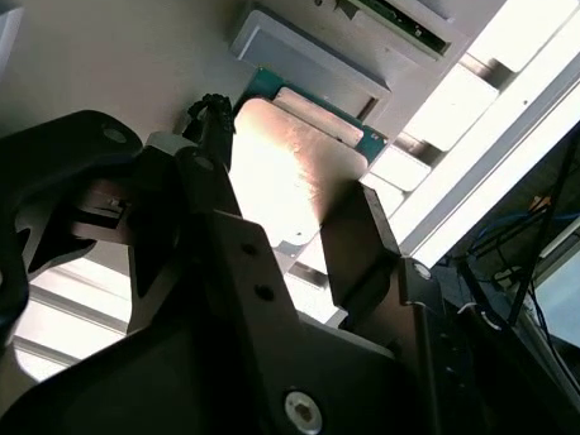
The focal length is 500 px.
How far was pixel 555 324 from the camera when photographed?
52.05 inches

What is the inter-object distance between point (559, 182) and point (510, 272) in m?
0.26

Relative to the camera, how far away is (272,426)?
0.204 ft

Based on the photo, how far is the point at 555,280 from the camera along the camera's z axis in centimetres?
122.8

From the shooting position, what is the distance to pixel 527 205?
127.4 centimetres

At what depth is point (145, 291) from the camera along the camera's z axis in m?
0.11

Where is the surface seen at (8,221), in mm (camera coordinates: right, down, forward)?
(-44, 1, 75)

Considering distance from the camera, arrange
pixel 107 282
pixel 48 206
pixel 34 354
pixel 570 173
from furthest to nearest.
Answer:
1. pixel 570 173
2. pixel 34 354
3. pixel 107 282
4. pixel 48 206

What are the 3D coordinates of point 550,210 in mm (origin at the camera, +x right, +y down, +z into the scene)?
(547, -16, 1096)

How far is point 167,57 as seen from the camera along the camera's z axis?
175 millimetres

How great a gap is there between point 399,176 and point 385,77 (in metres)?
0.05

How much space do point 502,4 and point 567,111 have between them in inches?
2.32

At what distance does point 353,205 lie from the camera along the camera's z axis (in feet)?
0.51

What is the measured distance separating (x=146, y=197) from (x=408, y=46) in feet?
0.32

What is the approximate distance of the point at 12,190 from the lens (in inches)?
3.15

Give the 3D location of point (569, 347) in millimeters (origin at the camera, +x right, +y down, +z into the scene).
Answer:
(769, 358, 1451)

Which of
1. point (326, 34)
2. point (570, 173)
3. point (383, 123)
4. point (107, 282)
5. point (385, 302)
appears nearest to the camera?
point (385, 302)

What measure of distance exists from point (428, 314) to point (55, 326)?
0.22 m

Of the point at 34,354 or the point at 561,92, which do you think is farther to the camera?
the point at 34,354

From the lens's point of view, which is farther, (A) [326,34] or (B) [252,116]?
(A) [326,34]

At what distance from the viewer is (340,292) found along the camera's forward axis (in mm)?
142

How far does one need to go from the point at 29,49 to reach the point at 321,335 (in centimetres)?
15.0

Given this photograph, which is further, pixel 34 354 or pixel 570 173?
pixel 570 173
